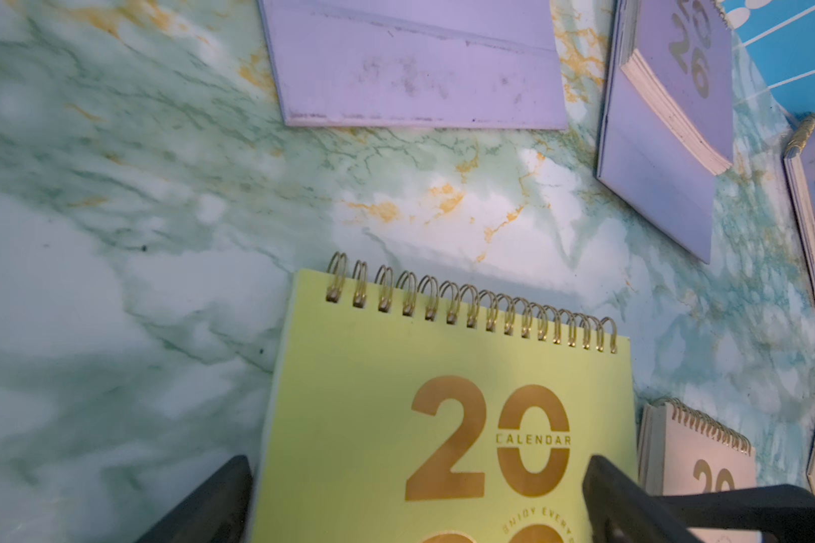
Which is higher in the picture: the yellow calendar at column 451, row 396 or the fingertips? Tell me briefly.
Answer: The yellow calendar at column 451, row 396 is higher in the picture.
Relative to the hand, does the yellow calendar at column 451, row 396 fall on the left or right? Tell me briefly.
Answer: For the yellow calendar at column 451, row 396, it's right.
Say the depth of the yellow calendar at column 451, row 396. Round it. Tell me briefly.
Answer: About 12 centimeters from the camera.
